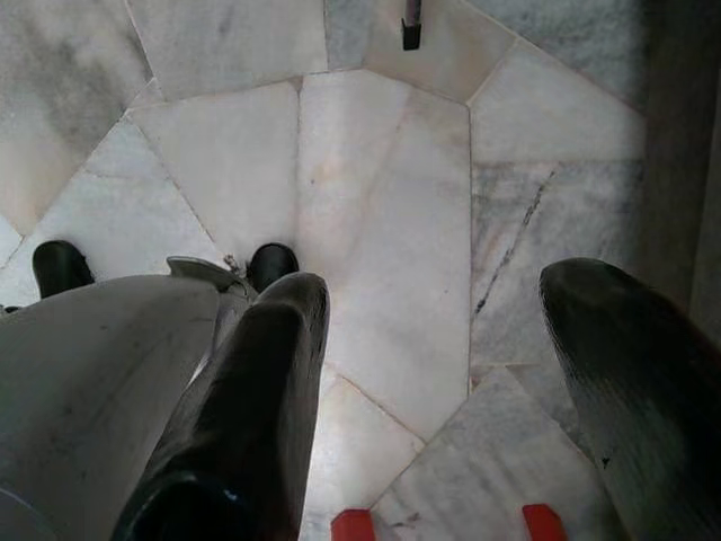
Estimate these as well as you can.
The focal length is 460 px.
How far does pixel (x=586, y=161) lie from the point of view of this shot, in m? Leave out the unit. 0.645
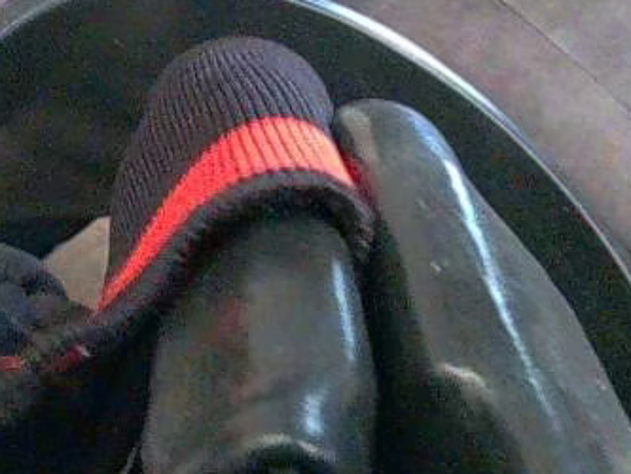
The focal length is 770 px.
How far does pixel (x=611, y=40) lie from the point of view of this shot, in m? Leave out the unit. 0.855
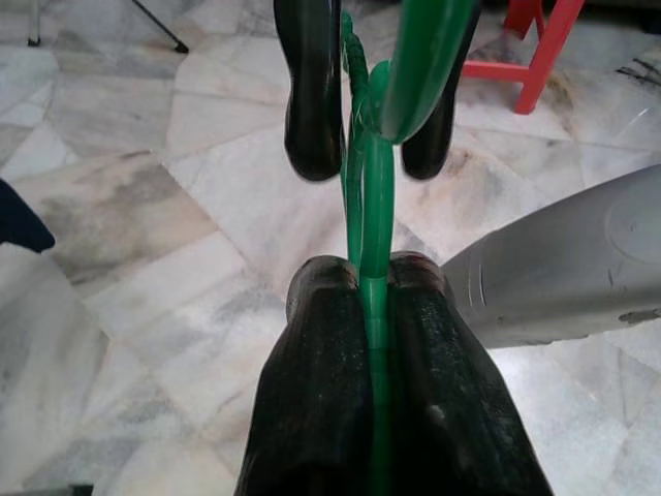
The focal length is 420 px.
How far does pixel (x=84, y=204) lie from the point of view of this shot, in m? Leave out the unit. 0.952
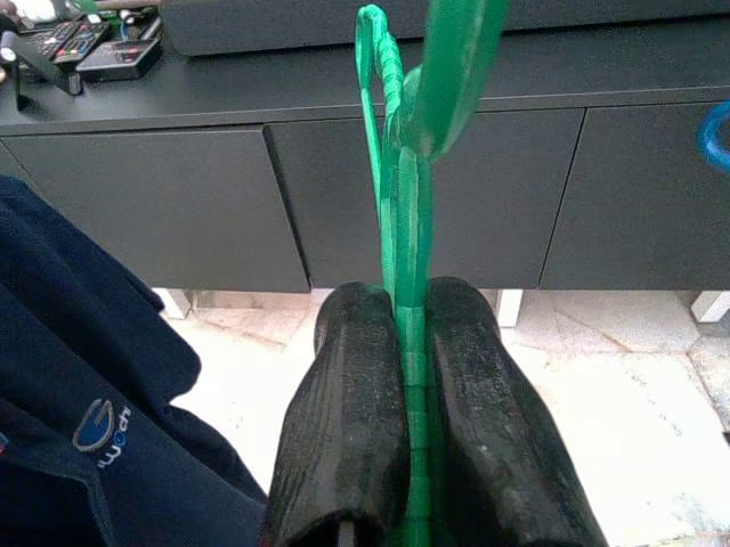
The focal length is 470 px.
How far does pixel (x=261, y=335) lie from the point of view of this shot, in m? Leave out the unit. 1.047
